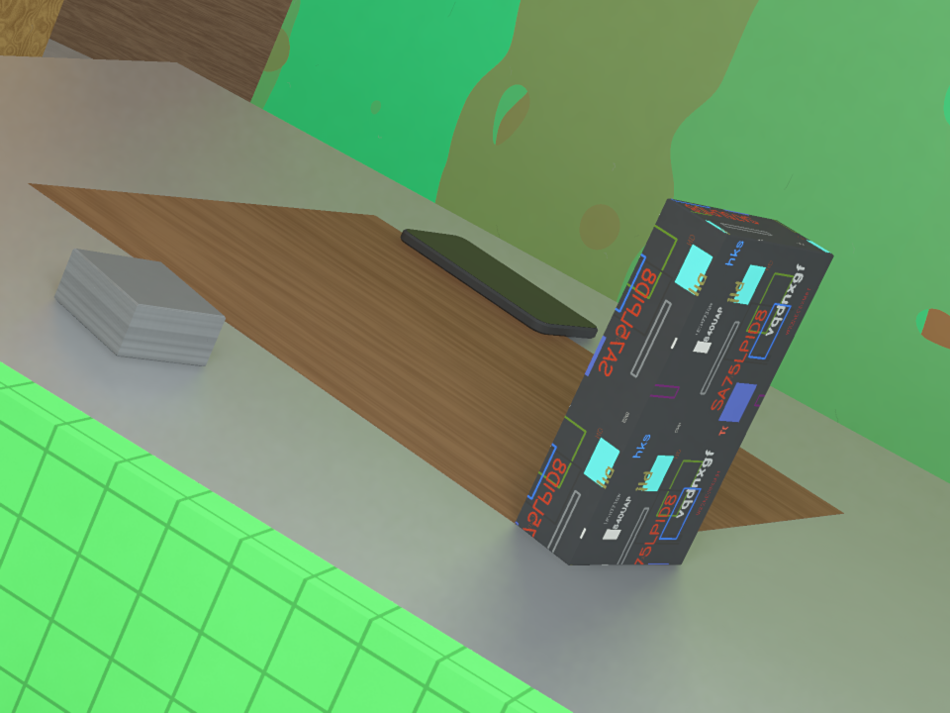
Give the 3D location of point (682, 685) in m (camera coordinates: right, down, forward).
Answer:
(0.096, 0.153, 1.076)

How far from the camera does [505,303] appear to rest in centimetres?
157.0

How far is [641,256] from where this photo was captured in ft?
3.752

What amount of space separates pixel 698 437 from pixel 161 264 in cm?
30.0

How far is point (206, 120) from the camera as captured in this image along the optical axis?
5.649 feet

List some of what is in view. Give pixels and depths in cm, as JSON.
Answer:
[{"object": "box", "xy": [673, 386], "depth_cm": 114.4}]

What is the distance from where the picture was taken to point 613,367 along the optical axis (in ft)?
3.774

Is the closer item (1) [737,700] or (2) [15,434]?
(2) [15,434]

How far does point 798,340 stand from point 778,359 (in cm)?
67.5

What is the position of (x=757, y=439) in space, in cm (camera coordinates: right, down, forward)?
(18.8, 5.5, 154.2)

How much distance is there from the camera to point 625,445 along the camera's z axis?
1.142 m

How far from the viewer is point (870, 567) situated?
4.519 feet

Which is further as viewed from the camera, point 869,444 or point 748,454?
point 869,444

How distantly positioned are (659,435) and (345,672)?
50.0 centimetres

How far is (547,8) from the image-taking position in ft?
6.303

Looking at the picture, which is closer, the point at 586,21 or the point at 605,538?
the point at 605,538

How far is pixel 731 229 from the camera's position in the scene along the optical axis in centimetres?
112.9

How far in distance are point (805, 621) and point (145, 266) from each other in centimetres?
39.7
